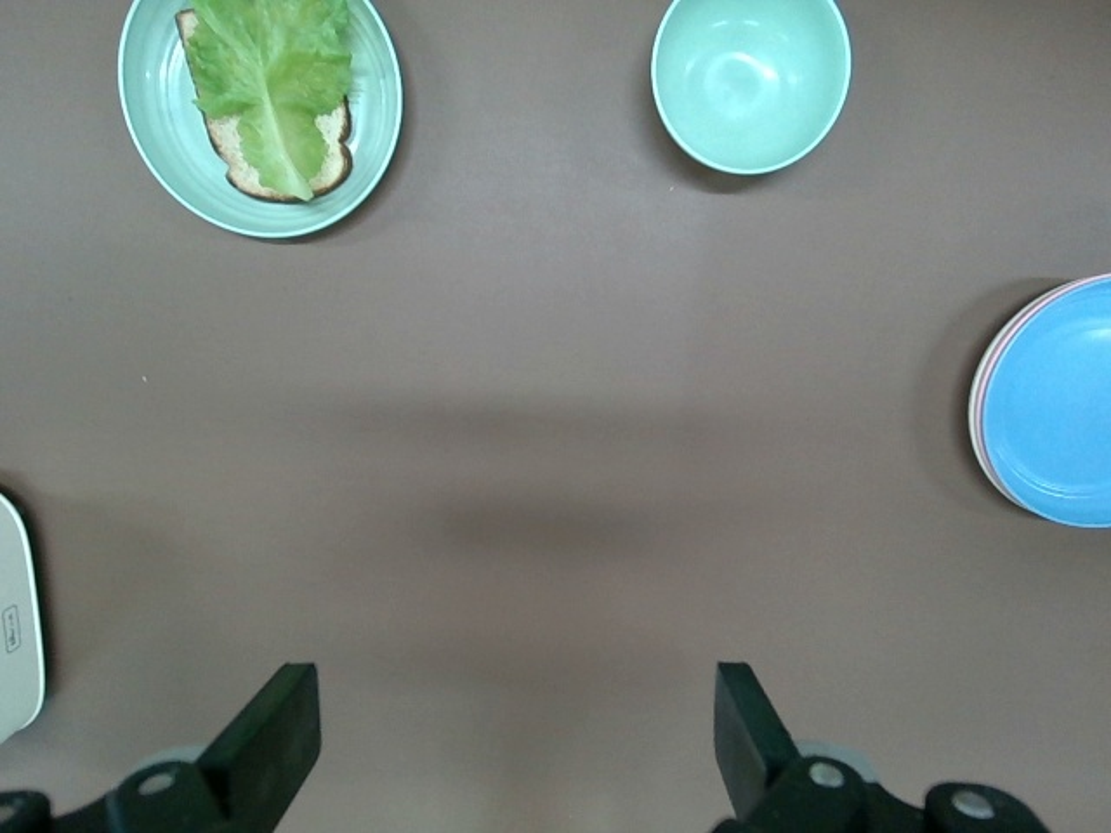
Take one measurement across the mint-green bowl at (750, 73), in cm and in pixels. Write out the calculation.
Real size ~ 13.2 cm
Opposite edges: (653, 87), (848, 87)
Size in the image = 848 - 653 = 195 px
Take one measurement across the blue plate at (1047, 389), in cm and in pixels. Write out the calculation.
Real size ~ 16.8 cm
Opposite edges: (1046, 304), (1046, 516)
Size in the image = 516 - 304 = 212 px
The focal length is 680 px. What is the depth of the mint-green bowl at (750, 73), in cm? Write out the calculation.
Distance from the camera = focal length * real size / size in the image = 680 * 13.2 / 195 = 46.0 cm
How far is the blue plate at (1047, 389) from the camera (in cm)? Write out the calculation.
Distance from the camera = focal length * real size / size in the image = 680 * 16.8 / 212 = 53.9 cm
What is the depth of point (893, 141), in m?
0.50
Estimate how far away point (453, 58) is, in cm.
48.8
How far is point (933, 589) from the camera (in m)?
0.58
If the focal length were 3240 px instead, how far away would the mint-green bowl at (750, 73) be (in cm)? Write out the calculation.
Distance from the camera = focal length * real size / size in the image = 3240 * 13.2 / 195 = 219.3 cm
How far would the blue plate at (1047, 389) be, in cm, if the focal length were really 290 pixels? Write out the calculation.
Distance from the camera = focal length * real size / size in the image = 290 * 16.8 / 212 = 23.0 cm
